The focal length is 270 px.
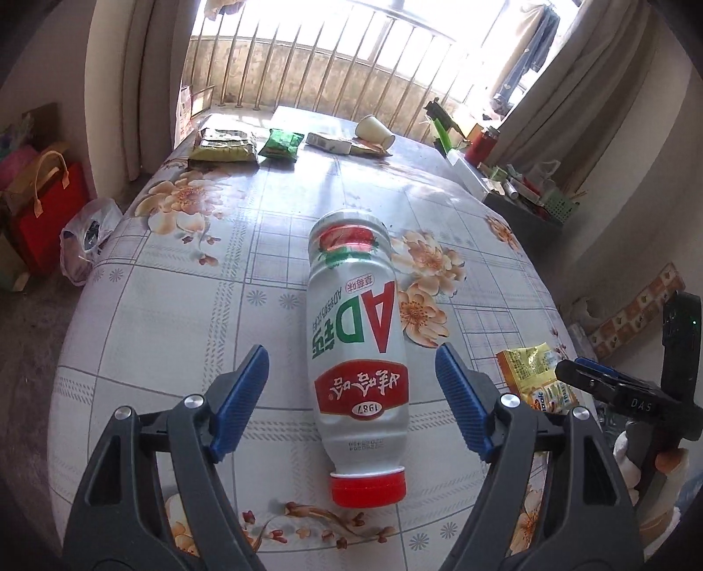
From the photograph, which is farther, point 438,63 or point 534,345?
point 438,63

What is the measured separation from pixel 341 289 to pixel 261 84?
7.114ft

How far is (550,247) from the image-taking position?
3.747ft

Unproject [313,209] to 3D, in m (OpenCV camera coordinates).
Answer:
(-0.045, -0.078, 0.295)

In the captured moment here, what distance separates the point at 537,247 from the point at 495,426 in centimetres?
131.1

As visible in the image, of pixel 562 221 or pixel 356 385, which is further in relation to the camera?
pixel 562 221

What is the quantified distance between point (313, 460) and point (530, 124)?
1389 mm

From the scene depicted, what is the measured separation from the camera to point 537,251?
3.590ft

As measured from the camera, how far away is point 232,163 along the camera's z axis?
307 millimetres

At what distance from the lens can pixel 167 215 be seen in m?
0.214

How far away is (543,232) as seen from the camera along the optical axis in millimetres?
987

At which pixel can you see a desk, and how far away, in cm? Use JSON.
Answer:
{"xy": [167, 308], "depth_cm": 16.2}

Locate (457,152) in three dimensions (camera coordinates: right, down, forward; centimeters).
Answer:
(44.9, -55.2, 101.6)

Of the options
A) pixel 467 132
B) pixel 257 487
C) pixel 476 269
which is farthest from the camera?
pixel 467 132

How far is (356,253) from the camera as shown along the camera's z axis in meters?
0.172

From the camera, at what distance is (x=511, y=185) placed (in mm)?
884

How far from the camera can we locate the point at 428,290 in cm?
27.1

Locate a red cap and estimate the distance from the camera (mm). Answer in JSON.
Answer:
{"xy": [368, 490], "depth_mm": 101}

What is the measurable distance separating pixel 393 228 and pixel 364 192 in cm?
7.5
